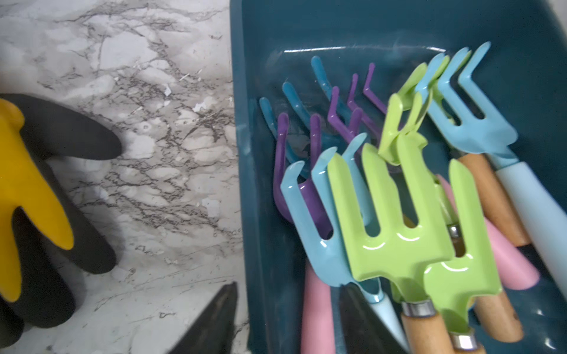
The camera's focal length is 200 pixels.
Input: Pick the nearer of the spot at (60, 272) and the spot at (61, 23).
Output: The spot at (60, 272) is in front.
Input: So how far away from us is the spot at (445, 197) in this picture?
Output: Estimated at 12 centimeters.
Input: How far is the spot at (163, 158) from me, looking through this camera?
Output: It's about 17 centimeters away.
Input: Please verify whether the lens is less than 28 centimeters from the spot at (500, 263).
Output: yes
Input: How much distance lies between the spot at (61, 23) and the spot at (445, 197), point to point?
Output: ~36 centimeters
